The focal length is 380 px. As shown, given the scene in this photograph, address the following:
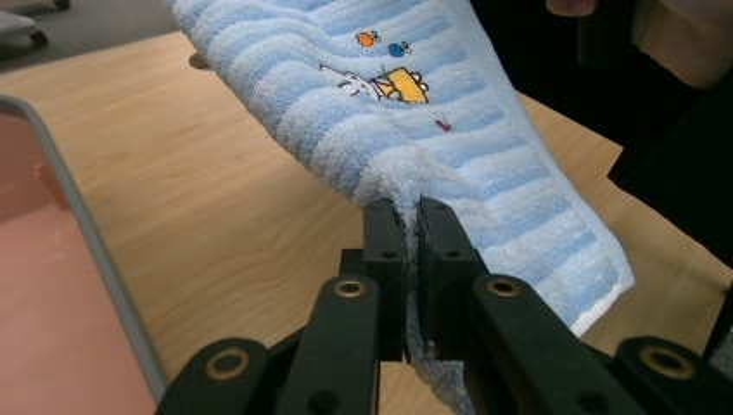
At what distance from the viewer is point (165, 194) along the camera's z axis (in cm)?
29.1

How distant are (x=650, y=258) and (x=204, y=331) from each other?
1.082 ft

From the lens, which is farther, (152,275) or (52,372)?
(152,275)

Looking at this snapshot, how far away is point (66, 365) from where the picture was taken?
0.668ft

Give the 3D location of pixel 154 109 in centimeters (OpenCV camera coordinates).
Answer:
(-20.2, -9.3, 35.8)

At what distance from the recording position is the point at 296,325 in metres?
0.23

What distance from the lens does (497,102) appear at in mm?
183

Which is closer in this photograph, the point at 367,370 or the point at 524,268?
the point at 367,370

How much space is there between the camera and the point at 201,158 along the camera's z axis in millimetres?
320

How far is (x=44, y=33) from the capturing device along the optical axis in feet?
4.79

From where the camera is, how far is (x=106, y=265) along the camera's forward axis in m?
0.15

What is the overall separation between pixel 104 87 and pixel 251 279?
0.28 metres

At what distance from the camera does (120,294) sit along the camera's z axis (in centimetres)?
14.4

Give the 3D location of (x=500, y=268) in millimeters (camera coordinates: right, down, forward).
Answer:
(50, 23, 137)

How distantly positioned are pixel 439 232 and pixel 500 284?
0.070ft

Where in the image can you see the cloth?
(433, 113)

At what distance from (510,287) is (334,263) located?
20.0 centimetres

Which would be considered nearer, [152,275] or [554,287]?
[554,287]
